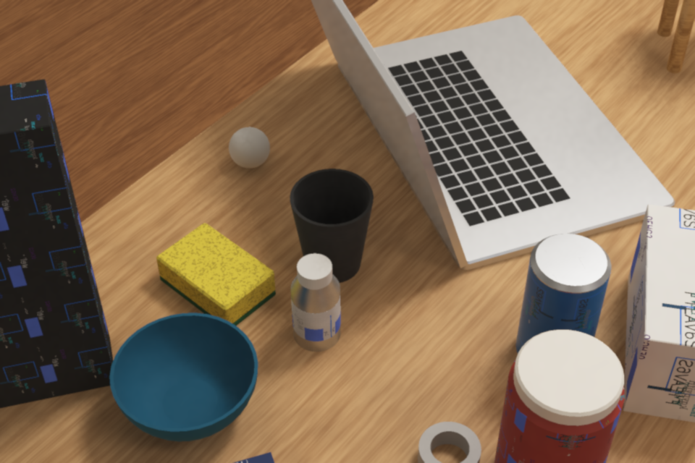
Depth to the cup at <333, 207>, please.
106.0 cm

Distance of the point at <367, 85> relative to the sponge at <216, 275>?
23.5 cm

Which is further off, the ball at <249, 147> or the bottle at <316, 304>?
the ball

